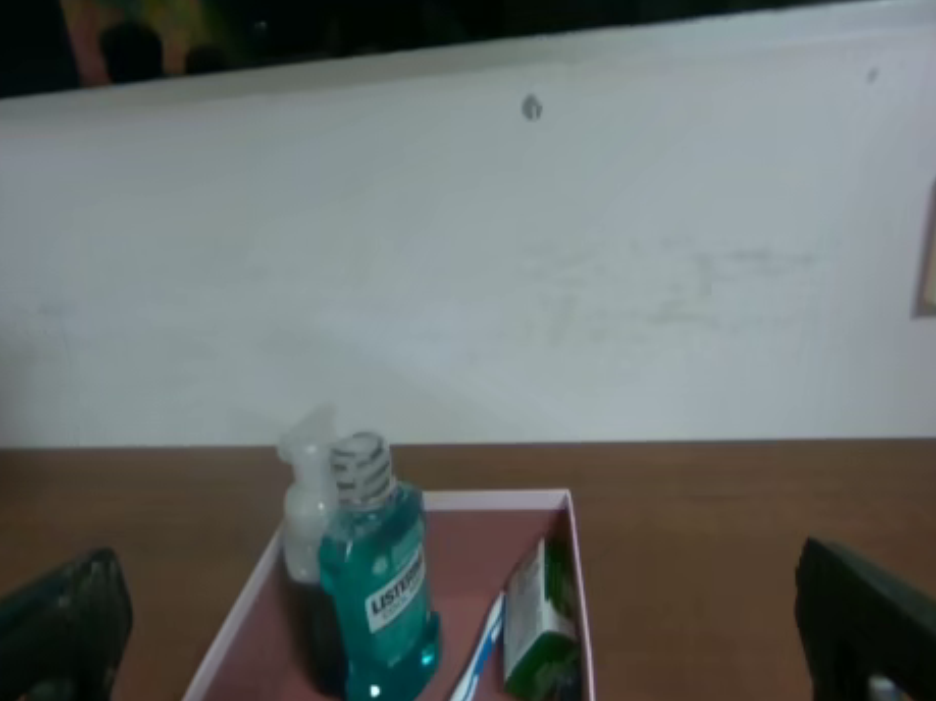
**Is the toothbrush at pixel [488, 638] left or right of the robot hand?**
right

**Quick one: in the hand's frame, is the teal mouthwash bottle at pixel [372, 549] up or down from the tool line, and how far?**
down 17.6 centimeters

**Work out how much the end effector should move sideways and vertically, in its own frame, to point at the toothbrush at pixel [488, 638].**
right 2.7 centimeters / down 29.2 centimeters

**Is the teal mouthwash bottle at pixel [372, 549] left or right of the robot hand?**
left

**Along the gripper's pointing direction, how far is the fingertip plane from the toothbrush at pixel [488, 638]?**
around 24.6 centimeters

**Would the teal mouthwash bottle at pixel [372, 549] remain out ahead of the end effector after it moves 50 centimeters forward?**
nope

